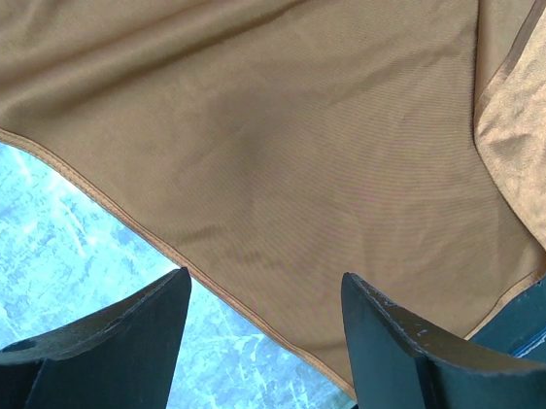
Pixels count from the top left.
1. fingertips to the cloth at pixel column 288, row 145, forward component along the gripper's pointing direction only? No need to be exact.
About 0.13 metres along the axis.
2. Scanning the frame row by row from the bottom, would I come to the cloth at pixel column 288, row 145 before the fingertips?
No.
